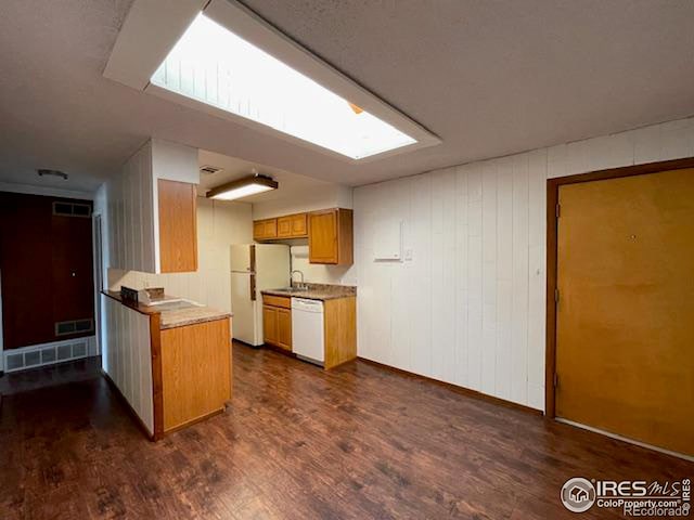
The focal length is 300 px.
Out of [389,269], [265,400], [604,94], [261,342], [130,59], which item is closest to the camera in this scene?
[130,59]

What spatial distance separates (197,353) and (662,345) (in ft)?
11.8

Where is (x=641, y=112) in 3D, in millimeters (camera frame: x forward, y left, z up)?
(1980, -1923, 967)

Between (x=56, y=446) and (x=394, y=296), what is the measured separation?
10.9ft

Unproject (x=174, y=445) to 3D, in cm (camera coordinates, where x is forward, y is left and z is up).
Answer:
(231, 132, -142)

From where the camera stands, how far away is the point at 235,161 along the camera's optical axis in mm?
3094

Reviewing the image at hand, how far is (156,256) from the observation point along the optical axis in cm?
236

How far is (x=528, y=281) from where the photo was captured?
275cm

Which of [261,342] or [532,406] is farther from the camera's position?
[261,342]

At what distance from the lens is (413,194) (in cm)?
357

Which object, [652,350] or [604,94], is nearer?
[604,94]

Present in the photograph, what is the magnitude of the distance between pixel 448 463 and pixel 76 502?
91.2 inches

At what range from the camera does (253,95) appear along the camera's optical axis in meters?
1.96

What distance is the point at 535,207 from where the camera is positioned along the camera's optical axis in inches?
106

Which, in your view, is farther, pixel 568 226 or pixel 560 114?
pixel 568 226

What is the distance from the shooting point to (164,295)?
4.19 meters

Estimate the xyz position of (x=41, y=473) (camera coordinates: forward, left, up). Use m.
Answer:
(2.01, 2.03, -1.42)

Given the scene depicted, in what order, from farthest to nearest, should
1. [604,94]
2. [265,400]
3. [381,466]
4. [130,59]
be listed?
[265,400], [381,466], [604,94], [130,59]

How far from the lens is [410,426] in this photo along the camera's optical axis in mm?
2572

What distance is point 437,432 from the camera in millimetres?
2473

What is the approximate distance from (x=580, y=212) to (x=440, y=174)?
1333 millimetres

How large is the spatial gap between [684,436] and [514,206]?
2.04 meters

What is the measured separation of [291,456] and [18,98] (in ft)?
9.07
